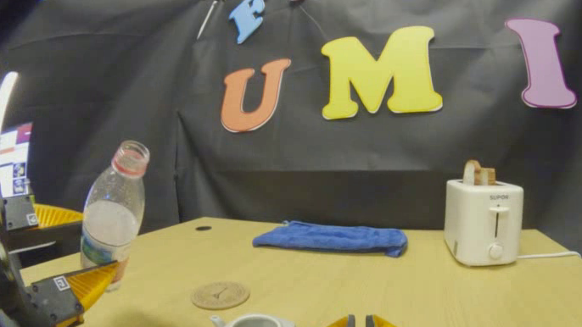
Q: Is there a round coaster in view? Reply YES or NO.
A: YES
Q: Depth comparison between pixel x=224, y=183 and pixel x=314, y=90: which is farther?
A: pixel x=224, y=183
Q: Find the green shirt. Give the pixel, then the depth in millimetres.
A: No green shirt in this image
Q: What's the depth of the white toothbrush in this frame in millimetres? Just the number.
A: Can't see any white toothbrush
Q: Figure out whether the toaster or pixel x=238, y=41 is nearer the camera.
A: toaster
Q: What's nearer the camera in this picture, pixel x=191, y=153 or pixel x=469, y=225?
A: pixel x=469, y=225
